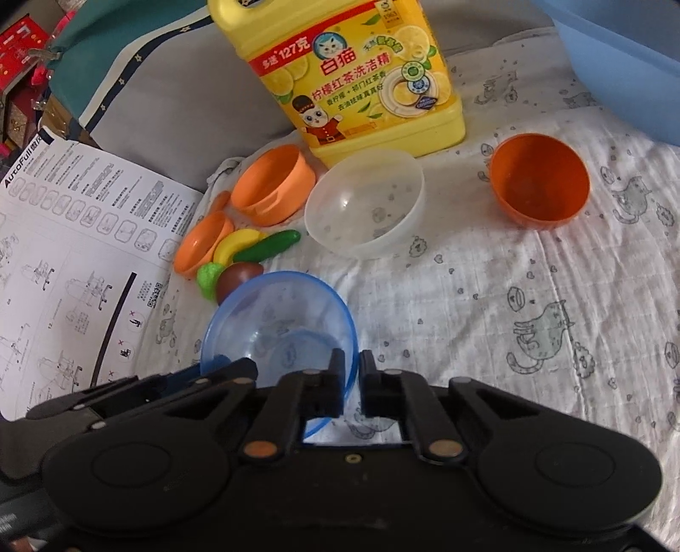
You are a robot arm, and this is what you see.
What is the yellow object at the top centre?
A jug of dish soap
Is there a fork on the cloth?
No, there is no fork in view.
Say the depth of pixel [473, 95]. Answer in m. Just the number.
0.249
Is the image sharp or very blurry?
Fairly sharp, slightly soft
